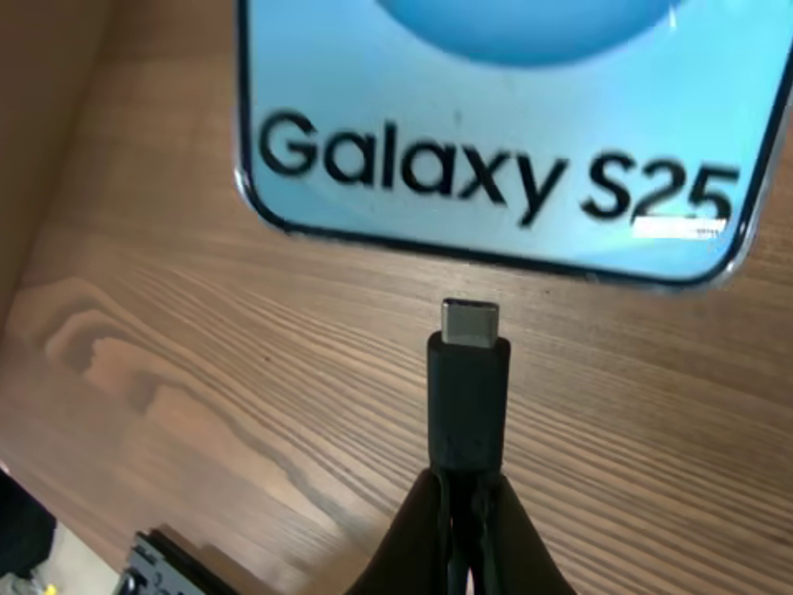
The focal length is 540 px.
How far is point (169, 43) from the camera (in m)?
0.636
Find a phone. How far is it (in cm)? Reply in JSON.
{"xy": [541, 134], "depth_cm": 6.7}
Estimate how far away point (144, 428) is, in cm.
51.7
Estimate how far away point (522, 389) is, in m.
0.354
